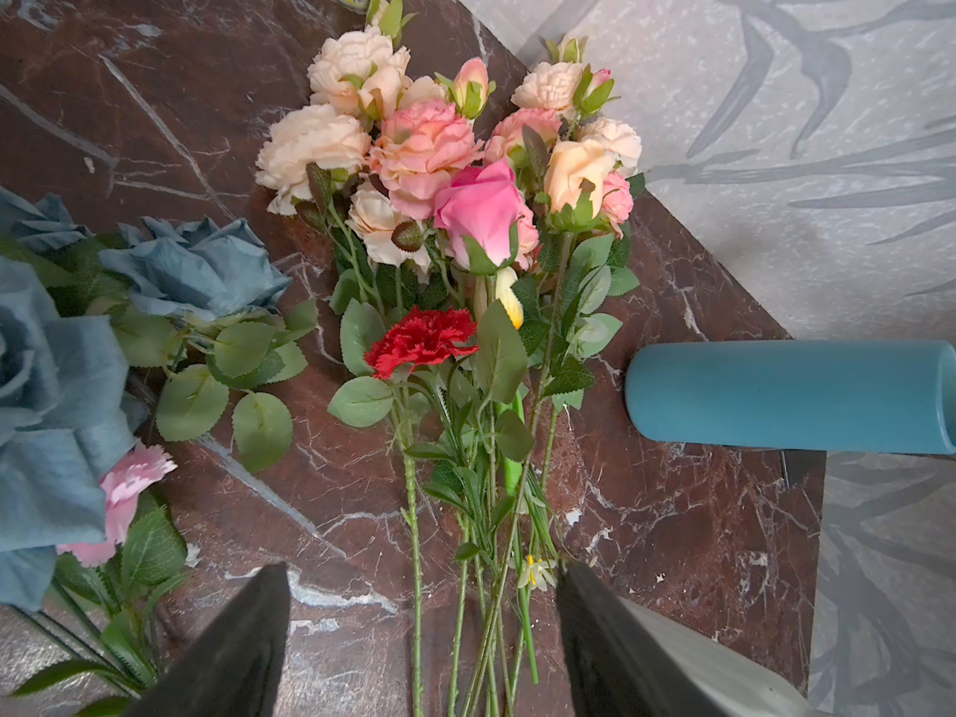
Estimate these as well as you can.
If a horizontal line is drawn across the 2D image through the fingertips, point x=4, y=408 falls above it.
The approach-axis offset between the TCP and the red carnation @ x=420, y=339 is 15.2 cm.
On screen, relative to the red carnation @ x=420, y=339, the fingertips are lower.
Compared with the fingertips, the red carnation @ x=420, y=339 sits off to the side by 0.2 cm left.
